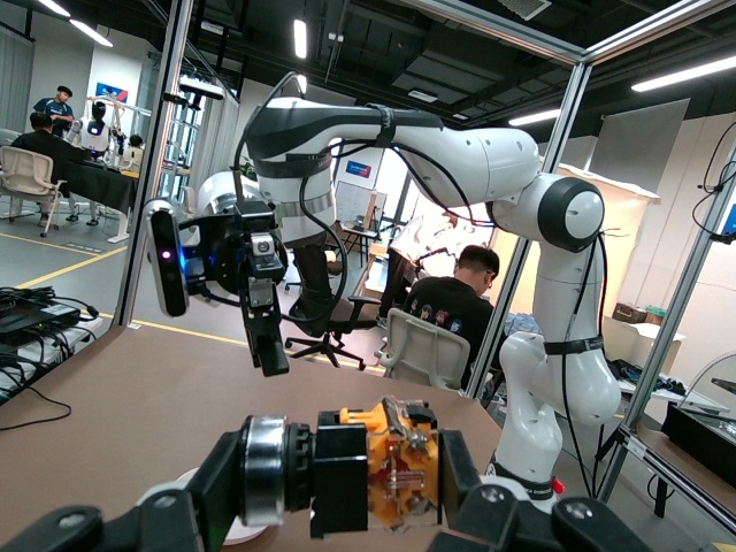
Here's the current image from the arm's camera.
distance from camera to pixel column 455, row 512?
12.1 centimeters
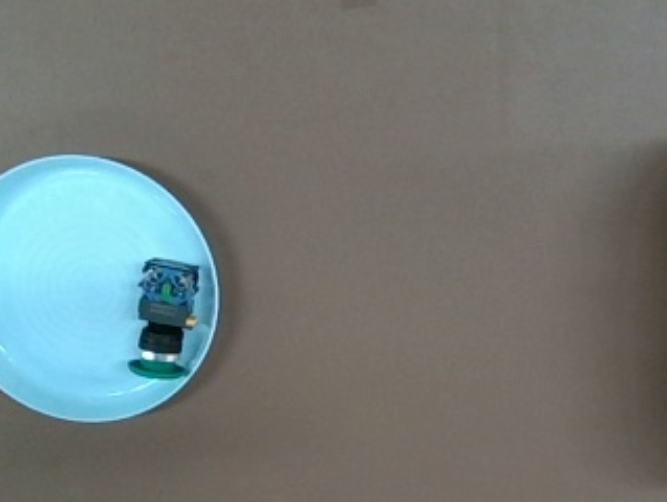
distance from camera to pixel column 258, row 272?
56.9 centimeters
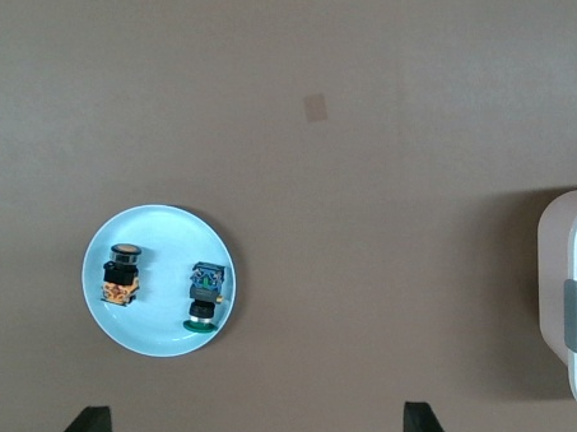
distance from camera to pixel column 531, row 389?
58.9 centimeters
